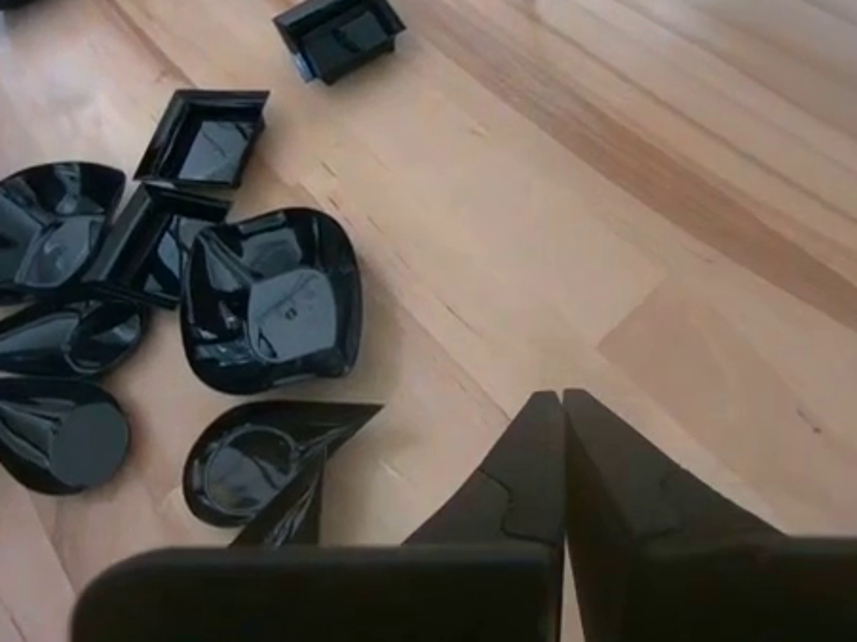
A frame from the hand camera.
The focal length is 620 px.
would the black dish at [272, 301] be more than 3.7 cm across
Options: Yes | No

Yes

